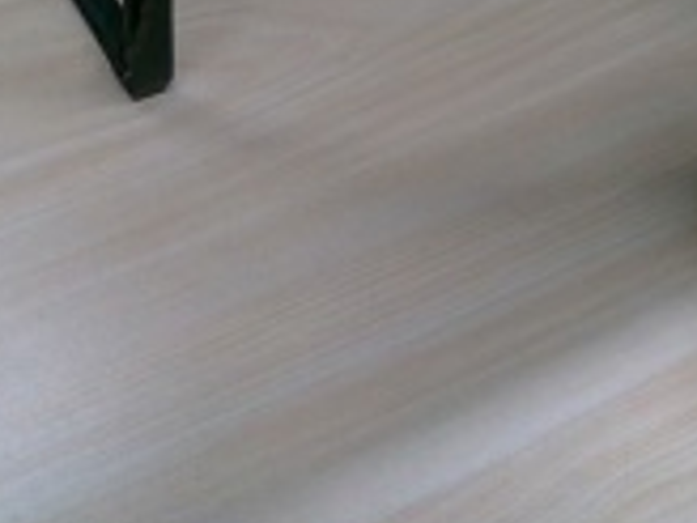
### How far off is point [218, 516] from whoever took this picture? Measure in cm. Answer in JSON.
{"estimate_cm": 18.9}

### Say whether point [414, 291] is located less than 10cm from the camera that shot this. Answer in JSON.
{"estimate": false}

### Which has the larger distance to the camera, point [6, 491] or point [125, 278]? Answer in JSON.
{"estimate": "point [125, 278]"}

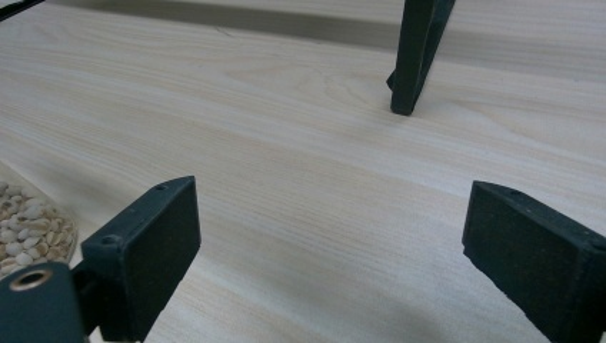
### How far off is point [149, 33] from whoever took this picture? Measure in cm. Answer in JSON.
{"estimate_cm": 29.0}

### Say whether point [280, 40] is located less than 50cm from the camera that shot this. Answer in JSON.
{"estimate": true}

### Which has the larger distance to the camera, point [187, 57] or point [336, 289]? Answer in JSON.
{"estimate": "point [187, 57]"}

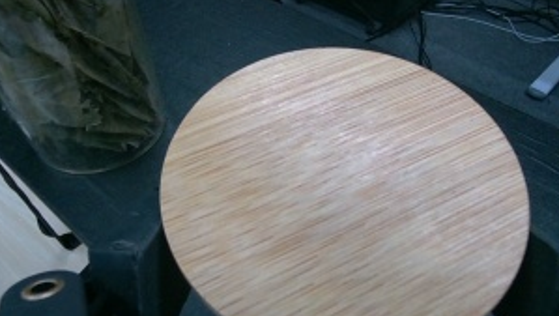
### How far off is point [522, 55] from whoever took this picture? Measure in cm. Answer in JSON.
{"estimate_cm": 169.7}

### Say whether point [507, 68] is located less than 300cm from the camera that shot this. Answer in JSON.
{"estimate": true}

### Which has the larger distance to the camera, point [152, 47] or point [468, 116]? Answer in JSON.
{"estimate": "point [152, 47]"}

